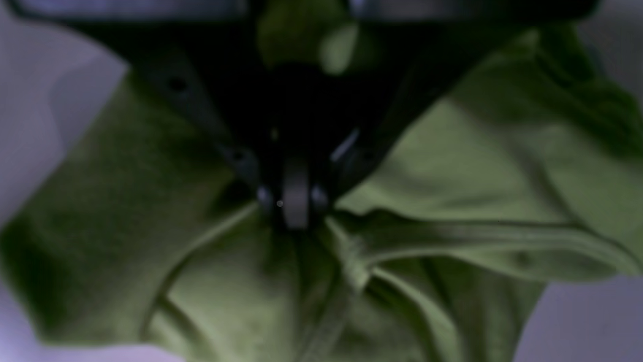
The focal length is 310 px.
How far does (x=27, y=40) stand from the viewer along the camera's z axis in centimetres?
8.3

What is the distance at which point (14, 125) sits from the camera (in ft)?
0.287

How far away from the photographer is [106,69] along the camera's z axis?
90 millimetres

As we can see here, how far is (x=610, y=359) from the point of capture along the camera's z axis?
0.220 meters

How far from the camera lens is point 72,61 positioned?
3.43 inches

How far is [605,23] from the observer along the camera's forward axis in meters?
0.142

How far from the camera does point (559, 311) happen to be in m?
0.186

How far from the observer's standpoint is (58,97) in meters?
0.089

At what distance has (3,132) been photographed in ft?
0.286
